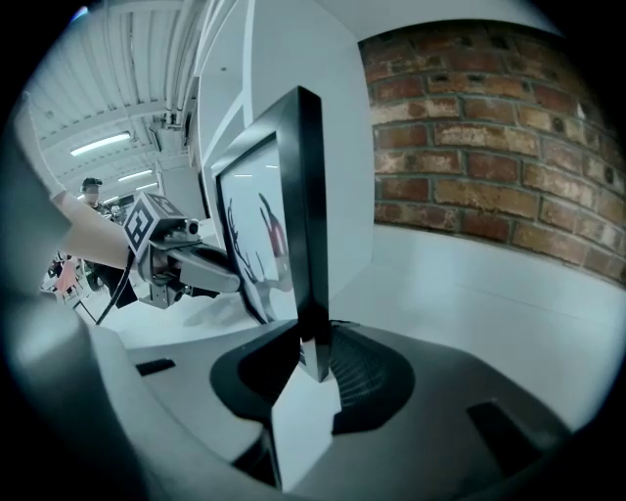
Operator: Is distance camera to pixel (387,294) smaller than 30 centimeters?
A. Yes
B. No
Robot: A. Yes
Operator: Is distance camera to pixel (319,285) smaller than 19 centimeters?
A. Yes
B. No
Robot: A. Yes
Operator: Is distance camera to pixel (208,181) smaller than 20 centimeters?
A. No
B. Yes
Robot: A. No
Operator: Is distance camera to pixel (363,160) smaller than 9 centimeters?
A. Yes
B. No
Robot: B. No
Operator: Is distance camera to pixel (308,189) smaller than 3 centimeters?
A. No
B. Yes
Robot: A. No
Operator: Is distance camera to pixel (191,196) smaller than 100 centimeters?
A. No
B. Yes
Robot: A. No
